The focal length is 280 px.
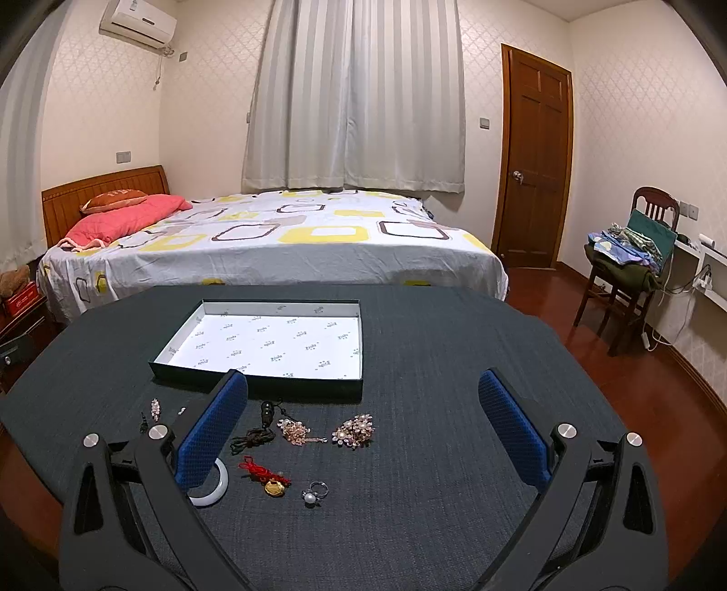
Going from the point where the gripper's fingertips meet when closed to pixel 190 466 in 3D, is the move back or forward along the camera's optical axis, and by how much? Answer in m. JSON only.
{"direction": "back", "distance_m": 0.071}

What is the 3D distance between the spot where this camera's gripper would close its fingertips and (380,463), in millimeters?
197

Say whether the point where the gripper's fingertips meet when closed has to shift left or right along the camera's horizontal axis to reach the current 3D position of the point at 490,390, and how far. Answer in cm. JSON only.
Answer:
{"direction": "right", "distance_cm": 4.9}

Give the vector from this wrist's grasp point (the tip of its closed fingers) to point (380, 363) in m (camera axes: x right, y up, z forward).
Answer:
(0.025, -0.070, 0.286)

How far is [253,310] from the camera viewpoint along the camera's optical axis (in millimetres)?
518

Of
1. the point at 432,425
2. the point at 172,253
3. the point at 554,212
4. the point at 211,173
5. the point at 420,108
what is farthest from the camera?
the point at 554,212

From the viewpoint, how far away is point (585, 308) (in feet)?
5.325

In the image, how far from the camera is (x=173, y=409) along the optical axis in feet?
0.969

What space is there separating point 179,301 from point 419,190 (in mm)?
1845

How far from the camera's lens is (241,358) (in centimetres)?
40.6

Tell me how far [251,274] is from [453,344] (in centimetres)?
55.1

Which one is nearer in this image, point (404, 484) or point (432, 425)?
point (404, 484)

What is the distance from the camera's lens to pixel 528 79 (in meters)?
1.527

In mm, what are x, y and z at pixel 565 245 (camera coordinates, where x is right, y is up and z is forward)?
(1967, 468, 2188)

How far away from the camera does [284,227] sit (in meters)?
0.909

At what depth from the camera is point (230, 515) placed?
7.27 inches

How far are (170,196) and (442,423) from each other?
193.4 cm

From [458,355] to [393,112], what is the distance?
1871mm

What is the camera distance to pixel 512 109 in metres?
1.674

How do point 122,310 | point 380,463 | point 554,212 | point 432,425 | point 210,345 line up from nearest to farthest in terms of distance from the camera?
1. point 380,463
2. point 432,425
3. point 210,345
4. point 122,310
5. point 554,212

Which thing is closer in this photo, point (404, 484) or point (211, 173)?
point (404, 484)

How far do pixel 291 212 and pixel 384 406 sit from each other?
3.477 ft

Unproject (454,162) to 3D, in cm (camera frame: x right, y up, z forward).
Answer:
(68.3, 98.5, 187.0)

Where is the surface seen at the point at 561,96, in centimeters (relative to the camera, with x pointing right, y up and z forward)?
(179.3, 178.1, 156.6)

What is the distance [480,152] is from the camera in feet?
6.167

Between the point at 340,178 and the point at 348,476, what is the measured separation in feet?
6.403
